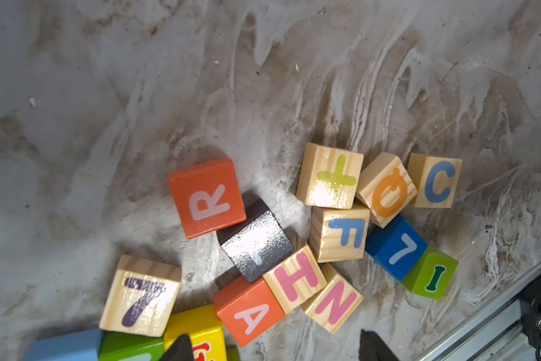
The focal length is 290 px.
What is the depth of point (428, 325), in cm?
22.9
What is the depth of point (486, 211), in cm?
21.7
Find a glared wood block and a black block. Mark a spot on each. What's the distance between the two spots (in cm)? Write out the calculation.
Glared wood block: pixel (144, 291), depth ≈ 13.5 cm
Black block: pixel (254, 242), depth ≈ 14.7 cm
Difference across the image ≈ 5.4 cm
Depth difference = 14.7 - 13.5 = 1.2 cm
Distance = sqrt(difference across the image^2 + depth difference^2) = sqrt(5.4^2 + 1.2^2) = 5.5 cm
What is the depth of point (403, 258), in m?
0.181
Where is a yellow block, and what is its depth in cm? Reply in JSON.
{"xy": [197, 323], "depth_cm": 14.9}
